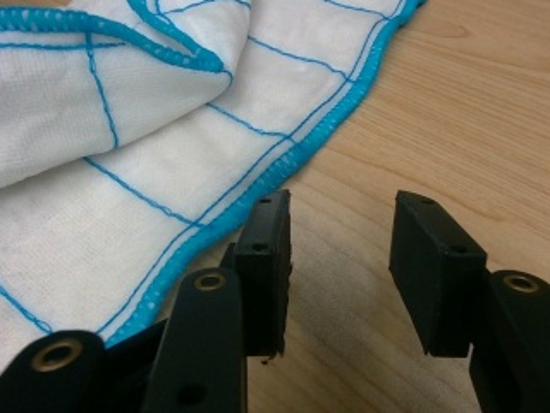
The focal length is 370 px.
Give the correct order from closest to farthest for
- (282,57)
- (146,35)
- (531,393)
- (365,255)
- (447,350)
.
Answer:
(531,393) → (447,350) → (365,255) → (146,35) → (282,57)

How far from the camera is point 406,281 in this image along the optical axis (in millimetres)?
85

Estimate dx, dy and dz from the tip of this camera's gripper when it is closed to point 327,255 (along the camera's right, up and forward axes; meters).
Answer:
(-0.001, -0.009, 0.007)

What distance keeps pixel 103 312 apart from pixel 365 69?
5.33 inches

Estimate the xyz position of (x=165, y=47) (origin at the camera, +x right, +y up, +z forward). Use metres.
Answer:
(-0.039, 0.057, 0.138)

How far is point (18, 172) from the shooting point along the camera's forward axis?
0.134 metres

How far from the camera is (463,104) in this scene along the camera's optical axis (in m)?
0.150

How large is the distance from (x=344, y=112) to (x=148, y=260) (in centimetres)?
9.2

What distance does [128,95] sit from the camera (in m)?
0.137

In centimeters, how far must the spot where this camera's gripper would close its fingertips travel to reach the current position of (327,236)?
1.1

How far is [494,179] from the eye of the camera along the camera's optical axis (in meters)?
0.129

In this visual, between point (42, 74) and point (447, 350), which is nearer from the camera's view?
point (447, 350)

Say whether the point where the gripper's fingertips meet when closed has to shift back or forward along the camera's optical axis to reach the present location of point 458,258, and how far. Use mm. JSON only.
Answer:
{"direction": "back", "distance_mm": 45}

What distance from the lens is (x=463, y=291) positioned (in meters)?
0.068

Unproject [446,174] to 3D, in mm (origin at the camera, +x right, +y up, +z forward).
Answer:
(63, 12, 132)

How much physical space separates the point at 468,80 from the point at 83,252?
0.165 meters

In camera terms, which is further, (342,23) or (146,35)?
(342,23)

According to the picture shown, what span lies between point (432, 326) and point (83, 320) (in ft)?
0.315

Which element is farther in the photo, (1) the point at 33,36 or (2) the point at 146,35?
(2) the point at 146,35

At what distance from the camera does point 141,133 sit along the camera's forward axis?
0.147m

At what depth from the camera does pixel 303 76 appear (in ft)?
0.533

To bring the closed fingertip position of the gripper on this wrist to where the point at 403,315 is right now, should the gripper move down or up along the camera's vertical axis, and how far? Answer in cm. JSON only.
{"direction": "down", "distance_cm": 2.6}

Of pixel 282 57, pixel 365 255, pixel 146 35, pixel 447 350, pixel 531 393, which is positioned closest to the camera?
pixel 531 393

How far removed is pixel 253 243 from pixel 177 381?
31mm

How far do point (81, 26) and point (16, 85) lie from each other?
0.088 feet

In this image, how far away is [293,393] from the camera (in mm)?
99

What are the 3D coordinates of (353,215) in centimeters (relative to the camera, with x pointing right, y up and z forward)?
(2.7, -0.3, 12.5)
